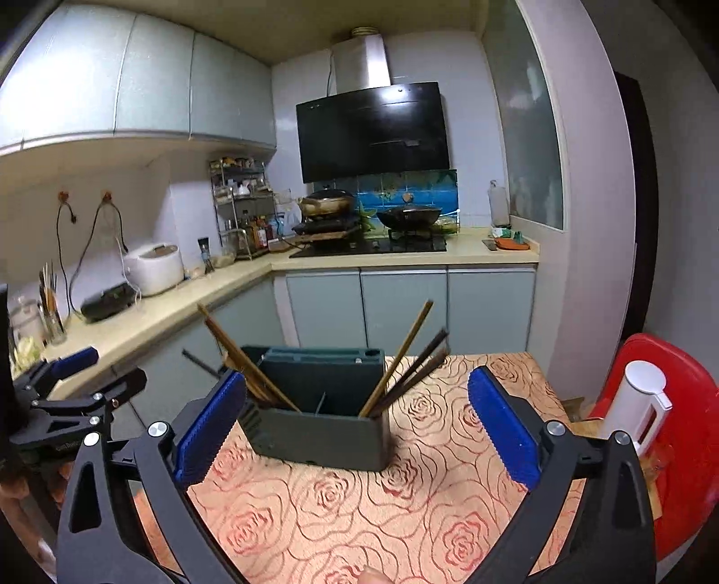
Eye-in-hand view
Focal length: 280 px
How do the surface at (296, 139) and the surface at (493, 189) compare, which is closer to the camera? Answer in JSON.

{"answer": "surface at (493, 189)"}

How do the surface at (387, 115) and the surface at (329, 486) compare, which is closer to the camera? Answer in JSON.

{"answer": "surface at (329, 486)"}

Report the depth value at the surface at (399, 228). [m] Answer in JSON.

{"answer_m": 1.26}

What's the camera depth reading for the surface at (262, 288) in m? Answer in JSON.

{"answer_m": 1.22}

Tell me the distance between the camera and the surface at (392, 70). [m] Answer in JSON.

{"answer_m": 1.24}

